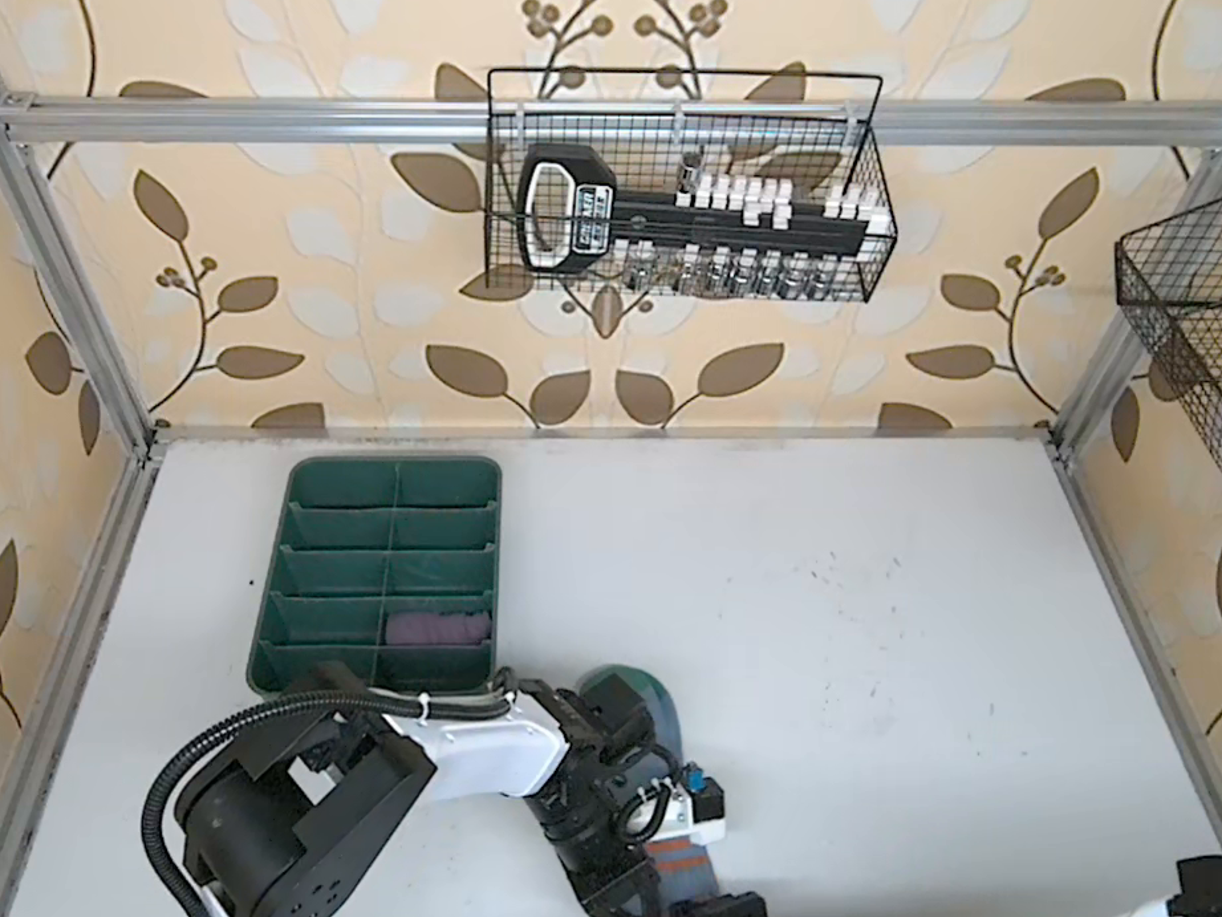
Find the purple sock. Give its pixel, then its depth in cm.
(401, 627), 98.0 cm
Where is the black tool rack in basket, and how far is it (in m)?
(703, 234), 0.846 m
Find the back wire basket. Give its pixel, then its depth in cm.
(677, 185), 82.1 cm
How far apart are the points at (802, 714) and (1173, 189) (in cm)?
66.1
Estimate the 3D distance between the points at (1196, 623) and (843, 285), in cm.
55.1
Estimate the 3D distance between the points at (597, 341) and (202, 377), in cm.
48.7
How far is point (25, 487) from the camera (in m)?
1.040
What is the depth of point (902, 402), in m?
1.235
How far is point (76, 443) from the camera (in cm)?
115.8
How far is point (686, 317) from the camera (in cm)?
113.5
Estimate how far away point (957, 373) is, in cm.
118.6
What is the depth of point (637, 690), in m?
0.789
